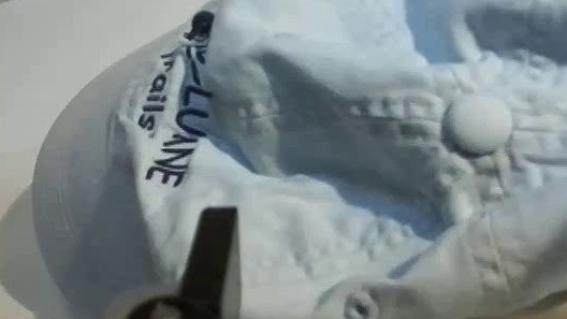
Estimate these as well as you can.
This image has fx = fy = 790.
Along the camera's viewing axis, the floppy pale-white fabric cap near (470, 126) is 20 centimetres out.
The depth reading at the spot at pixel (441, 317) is 19 centimetres.
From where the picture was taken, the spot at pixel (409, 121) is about 20 centimetres away.
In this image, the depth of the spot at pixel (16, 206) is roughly 44 centimetres.
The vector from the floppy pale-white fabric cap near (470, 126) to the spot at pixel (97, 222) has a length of 15 centimetres.
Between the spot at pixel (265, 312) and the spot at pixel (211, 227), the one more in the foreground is the spot at pixel (211, 227).
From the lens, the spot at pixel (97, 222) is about 28 centimetres away.
